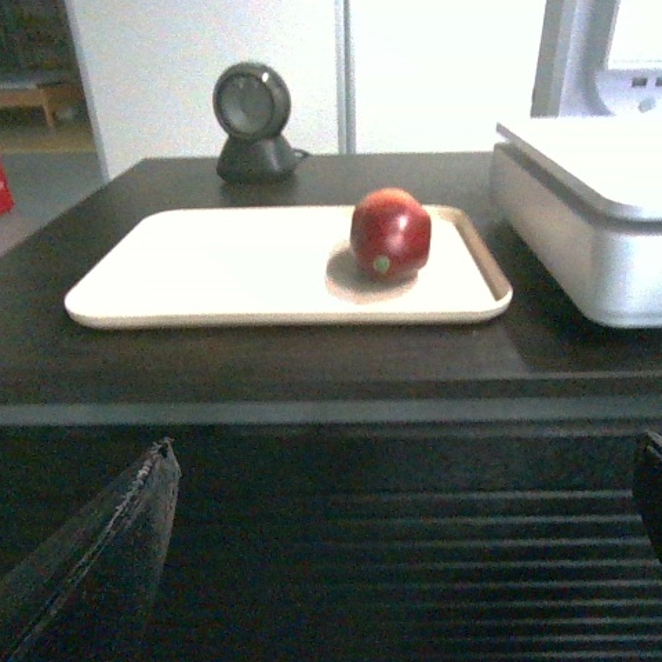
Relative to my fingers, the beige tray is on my left.
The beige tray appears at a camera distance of 462 mm.
